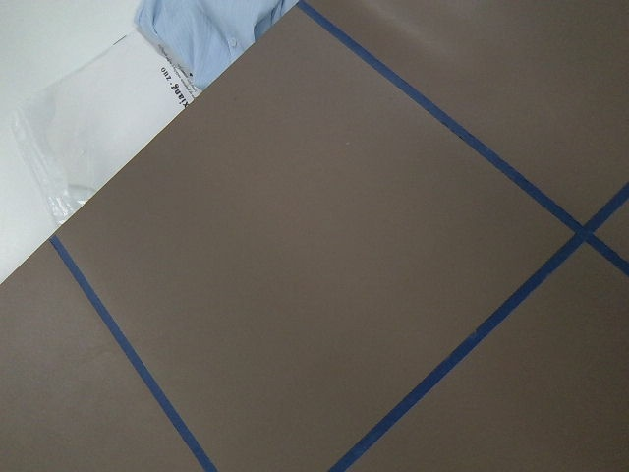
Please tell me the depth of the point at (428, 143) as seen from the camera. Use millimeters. I'd estimate 461 mm.
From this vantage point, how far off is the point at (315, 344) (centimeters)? The point at (315, 344) sits about 44 cm away.
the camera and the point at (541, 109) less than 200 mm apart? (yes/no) No
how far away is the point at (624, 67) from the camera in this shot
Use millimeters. Around 436 mm.
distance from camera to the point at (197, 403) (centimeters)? It's 45 cm away.
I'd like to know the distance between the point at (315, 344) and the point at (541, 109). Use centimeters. The distance is about 32 cm.
